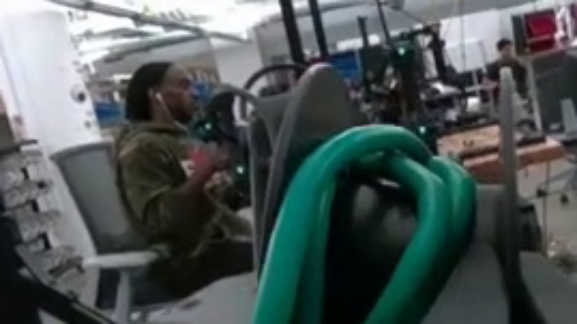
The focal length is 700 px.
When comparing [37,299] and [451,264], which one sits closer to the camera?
[451,264]

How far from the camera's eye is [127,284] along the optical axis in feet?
9.242

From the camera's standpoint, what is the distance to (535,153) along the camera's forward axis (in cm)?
216.4

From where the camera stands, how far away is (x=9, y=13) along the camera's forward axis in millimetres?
5635

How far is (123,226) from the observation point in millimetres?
2937

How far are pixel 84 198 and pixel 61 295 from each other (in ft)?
7.586

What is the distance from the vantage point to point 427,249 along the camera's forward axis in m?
0.104

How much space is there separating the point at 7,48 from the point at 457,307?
5956mm

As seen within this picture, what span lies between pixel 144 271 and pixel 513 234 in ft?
9.046

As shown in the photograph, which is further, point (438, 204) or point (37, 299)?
point (37, 299)

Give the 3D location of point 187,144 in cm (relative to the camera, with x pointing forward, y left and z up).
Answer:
(290.7, 38.0, 6.8)

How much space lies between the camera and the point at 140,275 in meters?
2.798

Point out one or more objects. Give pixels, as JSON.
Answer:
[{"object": "green cord", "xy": [350, 247]}]

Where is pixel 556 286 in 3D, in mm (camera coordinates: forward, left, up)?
(82, -33, -16)

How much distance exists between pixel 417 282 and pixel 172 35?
592.7cm

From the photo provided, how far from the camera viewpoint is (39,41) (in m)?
5.705

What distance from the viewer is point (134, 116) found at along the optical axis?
3057 mm
